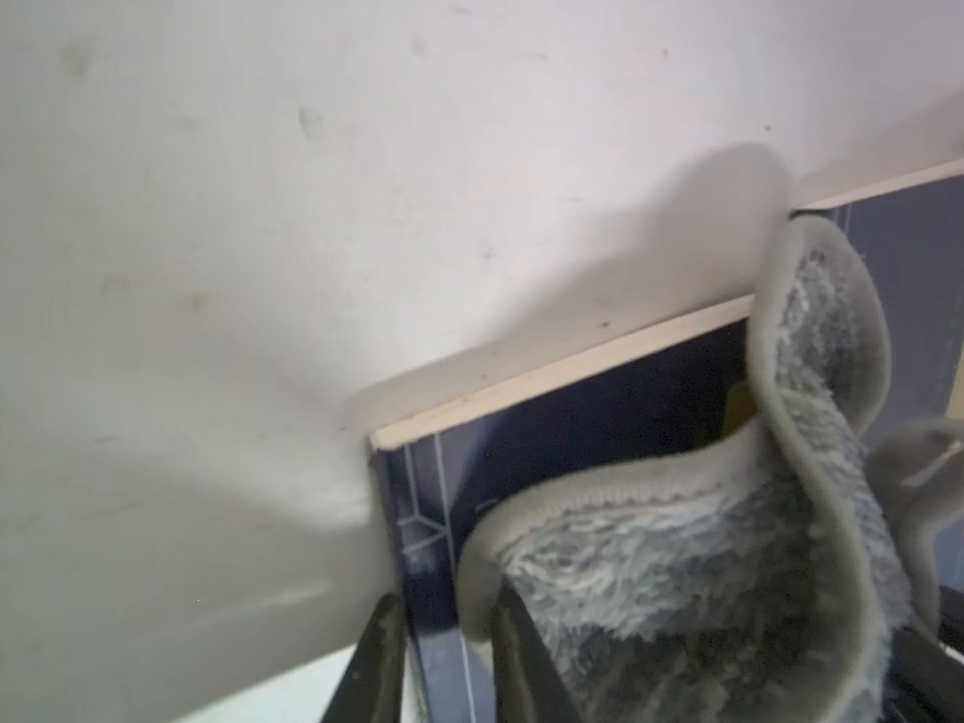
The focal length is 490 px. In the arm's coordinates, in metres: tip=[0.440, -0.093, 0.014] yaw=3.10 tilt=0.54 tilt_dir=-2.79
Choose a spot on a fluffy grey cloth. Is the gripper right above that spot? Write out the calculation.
Fluffy grey cloth: at (710, 578)
Spot straight below the gripper: (457, 617)
Gap right in the image ~ 0.050 m
Gap up in the image ~ 0.002 m
Image right, in the arm's axes = (cos(yaw), sin(yaw)) = (cos(3.10), sin(3.10)) = (-0.999, 0.042)
Image up, in the arm's axes = (-sin(yaw), cos(yaw)) = (-0.042, -0.999)
Move = gap right * image right + gap up * image up = 0.050 * (-0.999, 0.042) + 0.002 * (-0.042, -0.999) = (-0.050, 0.000) m
Target = tip + move = (0.440, -0.093) + (-0.050, 0.000) = (0.390, -0.093) m
Length of the move = sqrt((-0.050)**2 + 0.000**2) = 0.050 m
Lined up (within 0.02 m)? 0.050 >= 0.02, so no
